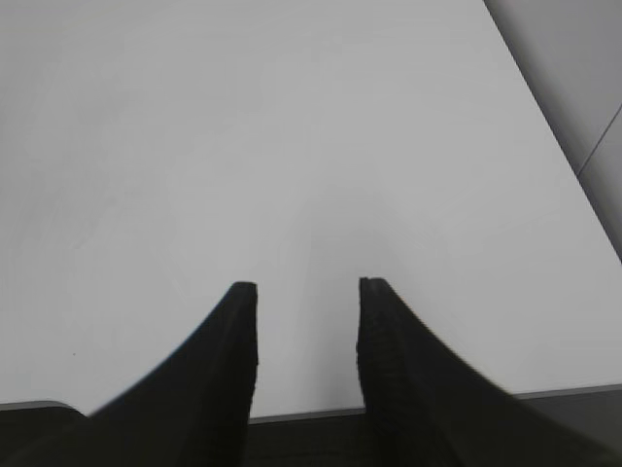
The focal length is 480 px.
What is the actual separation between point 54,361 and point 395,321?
1.130ft

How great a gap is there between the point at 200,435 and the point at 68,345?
35.2 cm

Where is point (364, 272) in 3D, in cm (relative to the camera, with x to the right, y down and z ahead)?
(4.2, 4.7, 39.2)

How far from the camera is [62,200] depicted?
439 millimetres

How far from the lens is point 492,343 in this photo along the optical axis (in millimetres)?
357

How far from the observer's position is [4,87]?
0.530 meters

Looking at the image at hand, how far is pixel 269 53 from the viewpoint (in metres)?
0.557

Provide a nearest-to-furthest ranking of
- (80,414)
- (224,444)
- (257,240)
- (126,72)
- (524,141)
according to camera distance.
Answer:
(224,444), (80,414), (257,240), (524,141), (126,72)

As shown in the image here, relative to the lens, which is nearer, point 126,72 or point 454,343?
point 454,343

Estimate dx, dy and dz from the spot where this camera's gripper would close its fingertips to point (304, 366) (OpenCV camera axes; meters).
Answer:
(-0.005, 0.085, 0.229)

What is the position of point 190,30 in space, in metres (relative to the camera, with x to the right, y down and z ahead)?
(-0.149, -0.225, 0.584)

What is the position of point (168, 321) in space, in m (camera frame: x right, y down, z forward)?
(-0.112, 0.082, 0.371)

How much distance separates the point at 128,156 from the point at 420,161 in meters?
0.284

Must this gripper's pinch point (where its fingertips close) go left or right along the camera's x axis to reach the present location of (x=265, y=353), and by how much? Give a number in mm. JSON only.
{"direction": "left", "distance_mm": 34}

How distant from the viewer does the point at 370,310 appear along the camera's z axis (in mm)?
102

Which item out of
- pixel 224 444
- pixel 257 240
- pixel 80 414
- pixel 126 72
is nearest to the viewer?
pixel 224 444

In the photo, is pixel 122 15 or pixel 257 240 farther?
pixel 122 15

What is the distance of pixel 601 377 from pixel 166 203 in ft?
1.222

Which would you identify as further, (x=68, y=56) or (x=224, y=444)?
(x=68, y=56)

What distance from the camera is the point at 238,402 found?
9.4 cm

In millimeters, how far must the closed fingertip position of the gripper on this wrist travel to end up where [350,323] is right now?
255

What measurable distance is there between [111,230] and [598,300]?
405 millimetres

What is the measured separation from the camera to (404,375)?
0.078 m

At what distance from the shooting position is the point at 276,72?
537mm

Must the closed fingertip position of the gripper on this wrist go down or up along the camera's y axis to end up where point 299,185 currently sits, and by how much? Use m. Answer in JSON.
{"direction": "up", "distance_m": 0.054}

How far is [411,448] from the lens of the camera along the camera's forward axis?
0.072m

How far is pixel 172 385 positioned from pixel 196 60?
1.741 feet
